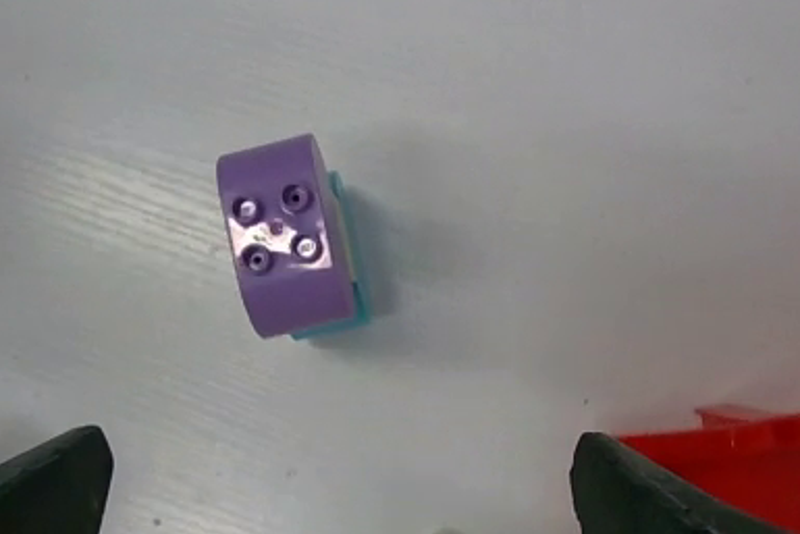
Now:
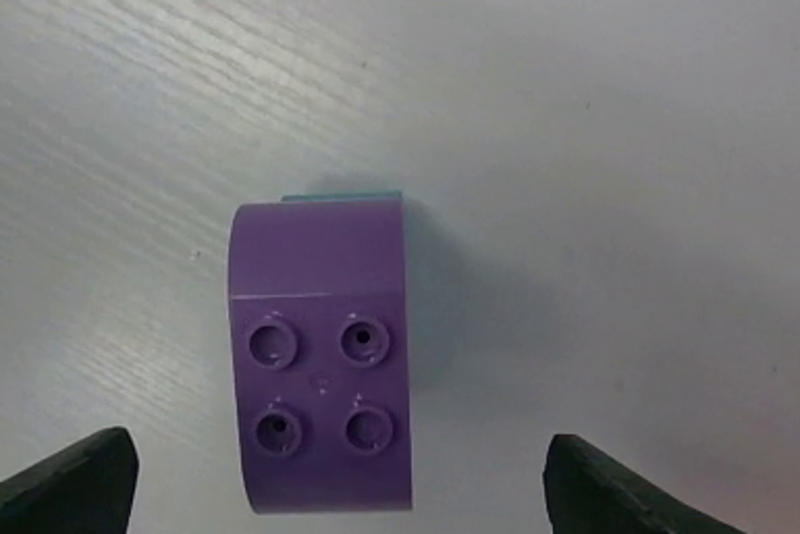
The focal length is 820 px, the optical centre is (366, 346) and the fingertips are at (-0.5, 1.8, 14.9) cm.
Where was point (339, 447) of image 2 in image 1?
[293, 264]
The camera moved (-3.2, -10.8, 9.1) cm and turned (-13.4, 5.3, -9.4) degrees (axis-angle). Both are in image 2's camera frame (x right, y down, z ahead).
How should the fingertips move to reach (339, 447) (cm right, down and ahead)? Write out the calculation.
In image 1: (293, 264)
Lens distortion: small
Corrected for the turn = (293, 264) rotated by (13.4, -5.3, 9.4) degrees = (241, 42)
Parallax in y = 42 - 447 = -405 px
Pixels from centre = 42 - 346 = -304 px
Depth = (focal length · move down - pixels from centre · move ahead) / parallax = (820 · (-10.8) - (-304) · 9.1) / (-405) = (-8856 - (-2766.4)) / (-405) = -6089.6 / (-405) = 15.0 cm
Right of the camera = (x - centre x) · depth / focal length = (339 - 366) · 15.0 / 820 = -0.5 cm
Down from the camera = (y - centre y) · depth / focal length = (447 - 346) · 15.0 / 820 = 1.8 cm
Offset = (right, down, depth) - fingertips = (-0.5, 1.8, 15.0) - (-0.5, 1.8, 14.9) = (0.0, 0.0, 0.1) cm
Would closing now pinch that exact spot? yes
